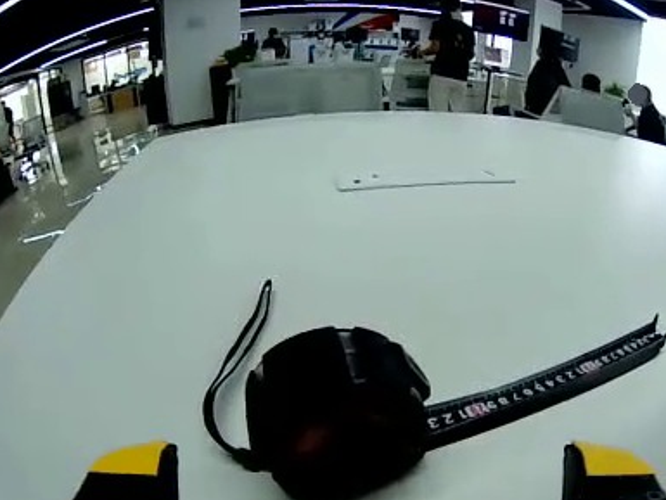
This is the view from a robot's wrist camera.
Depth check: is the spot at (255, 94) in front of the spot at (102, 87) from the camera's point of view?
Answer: yes
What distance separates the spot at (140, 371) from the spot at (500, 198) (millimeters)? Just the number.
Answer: 487
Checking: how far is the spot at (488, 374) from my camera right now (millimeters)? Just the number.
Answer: 224
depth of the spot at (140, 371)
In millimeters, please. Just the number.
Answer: 241
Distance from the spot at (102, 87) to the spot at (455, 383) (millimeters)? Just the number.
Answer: 6529
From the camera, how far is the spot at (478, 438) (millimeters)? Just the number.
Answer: 183
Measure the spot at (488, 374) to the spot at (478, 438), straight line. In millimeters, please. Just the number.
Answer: 53
